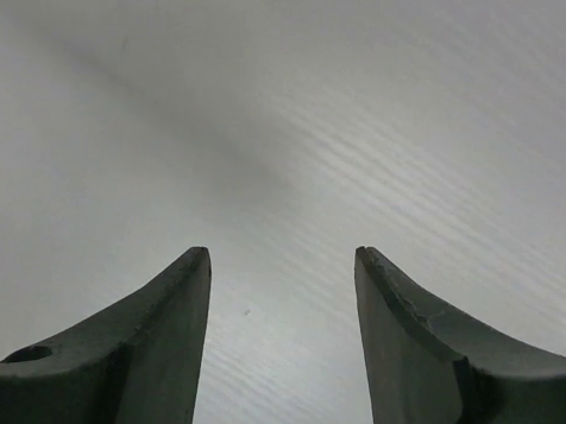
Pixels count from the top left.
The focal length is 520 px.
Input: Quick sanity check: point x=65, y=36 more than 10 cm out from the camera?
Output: yes
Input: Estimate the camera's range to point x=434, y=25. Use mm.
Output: 200
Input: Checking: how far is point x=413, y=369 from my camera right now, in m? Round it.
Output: 0.08
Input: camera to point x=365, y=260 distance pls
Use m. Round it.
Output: 0.13
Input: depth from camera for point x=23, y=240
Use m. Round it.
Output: 0.21
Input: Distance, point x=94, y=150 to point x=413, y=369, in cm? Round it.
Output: 16
